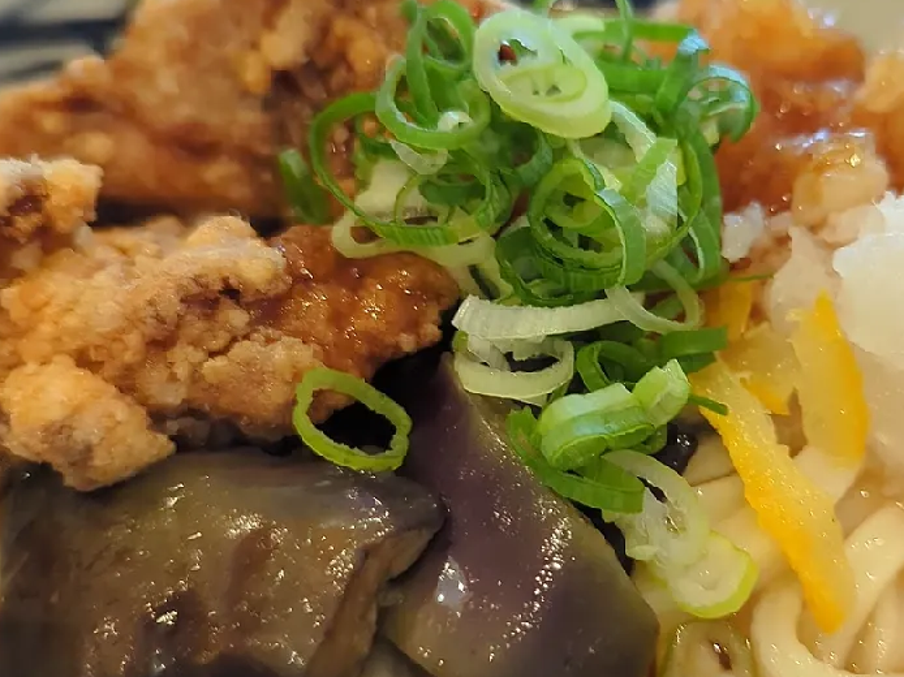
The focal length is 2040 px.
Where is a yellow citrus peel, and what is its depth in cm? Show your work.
Position in the image: (782, 497)
Endpoints: (713, 363), (846, 613)
Size in pixels = √((846 − 713)² + (613 − 363)²) = 283 px
Physical size ≈ 3.4 cm
Distance = focal length × physical size / size in pixels = 2040 × 3.4 / 283 = 24.5 cm
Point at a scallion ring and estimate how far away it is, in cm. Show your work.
Position in the image: (358, 397)
Endpoints: (297, 386), (404, 457)
Size in pixels = √((404 − 297)² + (457 − 386)²) = 128 px
Physical size ≈ 1.5 cm
Distance = focal length × physical size / size in pixels = 2040 × 1.5 / 128 = 23.9 cm
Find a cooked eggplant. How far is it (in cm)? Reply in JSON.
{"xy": [203, 619], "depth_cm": 22.3}
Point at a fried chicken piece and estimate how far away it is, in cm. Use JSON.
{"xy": [244, 46], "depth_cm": 27.1}
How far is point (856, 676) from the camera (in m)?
0.24
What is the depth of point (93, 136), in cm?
27.1
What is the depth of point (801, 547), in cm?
24.3
